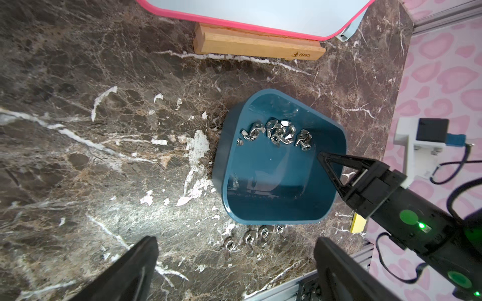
Question: By how much should the gripper move forward to bring its tips level with the wooden stand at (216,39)?
a: 13.5 cm
b: 8.6 cm
c: 21.0 cm
Answer: a

Question: What left-right shift would put the TCP in line with the wooden stand?
Answer: Left by 1.9 cm.

Question: For the gripper to line up with the wooden stand, what vertical move in the gripper's frame is needed?
a: down by 10.5 cm
b: up by 10.5 cm
Answer: b

